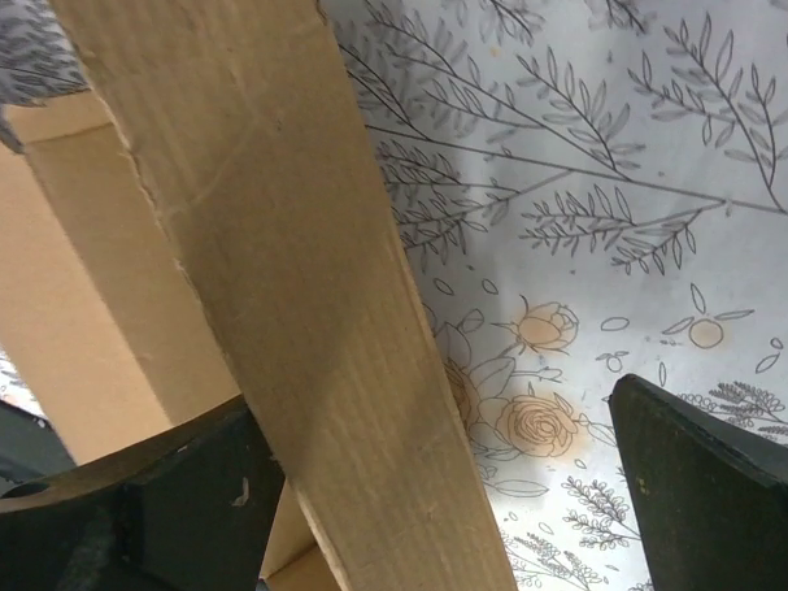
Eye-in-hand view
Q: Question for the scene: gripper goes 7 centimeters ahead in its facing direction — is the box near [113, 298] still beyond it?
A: No.
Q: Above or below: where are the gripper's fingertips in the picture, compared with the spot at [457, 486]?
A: Above.
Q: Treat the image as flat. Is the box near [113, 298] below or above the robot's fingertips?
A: Above.
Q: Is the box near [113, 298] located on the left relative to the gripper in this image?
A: Yes.
